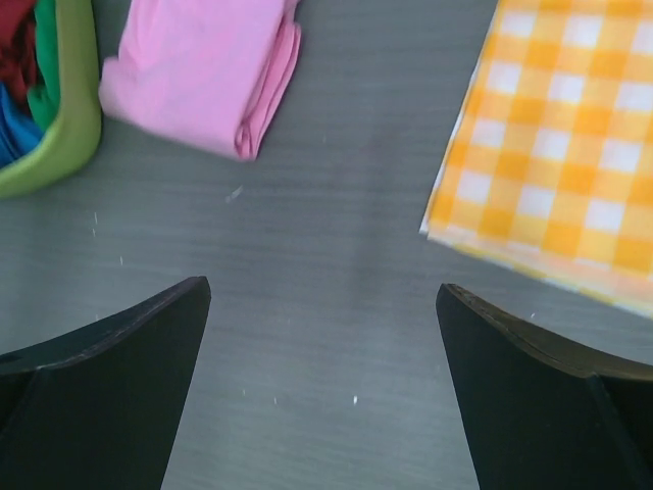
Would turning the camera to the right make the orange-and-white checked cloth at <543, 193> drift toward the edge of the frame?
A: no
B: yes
A
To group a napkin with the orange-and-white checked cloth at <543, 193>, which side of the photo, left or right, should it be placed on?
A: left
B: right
B
